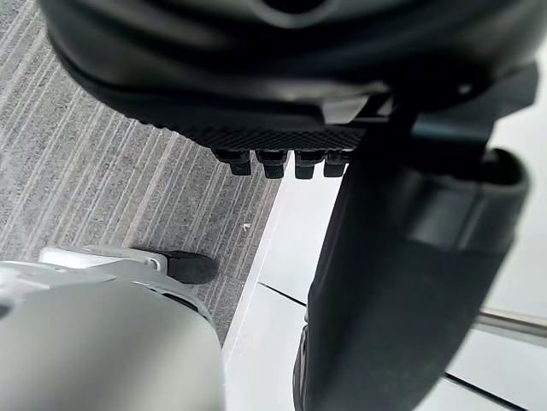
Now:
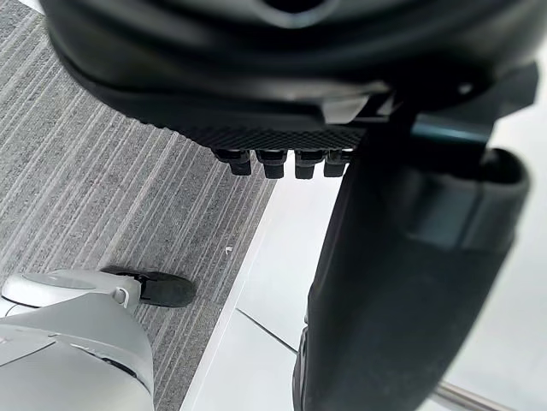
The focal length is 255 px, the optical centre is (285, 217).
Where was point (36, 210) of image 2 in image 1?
[57, 195]
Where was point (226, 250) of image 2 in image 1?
[245, 227]
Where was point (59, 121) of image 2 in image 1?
[70, 105]
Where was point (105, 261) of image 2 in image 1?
[128, 242]
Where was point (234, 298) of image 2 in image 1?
[256, 272]
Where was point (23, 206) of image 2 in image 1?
[44, 193]
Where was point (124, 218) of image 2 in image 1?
[142, 200]
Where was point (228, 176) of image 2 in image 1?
hidden
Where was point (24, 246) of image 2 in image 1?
[49, 231]
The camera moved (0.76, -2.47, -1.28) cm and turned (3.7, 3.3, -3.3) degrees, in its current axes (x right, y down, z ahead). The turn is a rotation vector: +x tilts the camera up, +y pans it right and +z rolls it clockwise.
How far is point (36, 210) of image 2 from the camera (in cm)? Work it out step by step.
In image 1: (57, 195)
Lens distortion: small
Corrected for the turn = (57, 195) rotated by (-3.7, -3.3, 3.3) degrees = (32, 197)
Parallax in y = 197 - 210 = -13 px
Pixels from centre = 197 - 217 = -20 px
Depth = (focal length × move down - pixels from centre × move ahead) / parallax = (255 × (-2.47) - (-20) × (-1.28)) / (-13) = (-629.85 - 25.6) / (-13) = -655.45 / (-13) = 50.4 cm
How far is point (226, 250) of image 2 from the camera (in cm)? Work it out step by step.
In image 1: (245, 227)
Lens distortion: small
Corrected for the turn = (245, 227) rotated by (-3.7, -3.3, 3.3) degrees = (229, 241)
Parallax in y = 241 - 250 = -9 px, too small to triangulate
Depth ≈ 64.7 cm
